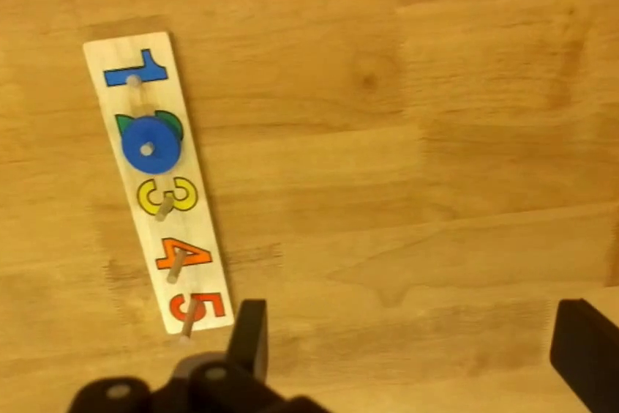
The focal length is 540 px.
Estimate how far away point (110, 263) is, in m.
0.403
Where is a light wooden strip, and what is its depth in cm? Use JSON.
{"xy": [192, 227], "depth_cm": 39.2}
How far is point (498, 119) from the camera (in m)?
0.379
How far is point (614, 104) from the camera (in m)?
0.380
